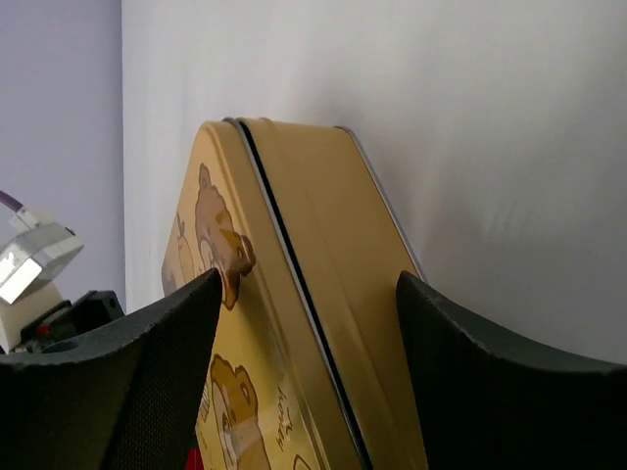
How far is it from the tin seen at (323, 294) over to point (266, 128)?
6.9 centimetres
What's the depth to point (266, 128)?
15.2 centimetres
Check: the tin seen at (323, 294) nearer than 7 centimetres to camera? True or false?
False
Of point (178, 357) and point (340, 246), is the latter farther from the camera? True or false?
True
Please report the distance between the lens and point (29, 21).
57.1 centimetres
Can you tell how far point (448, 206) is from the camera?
14.8 centimetres
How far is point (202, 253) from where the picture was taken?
17.1 centimetres
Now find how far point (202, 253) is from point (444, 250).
10.3 centimetres
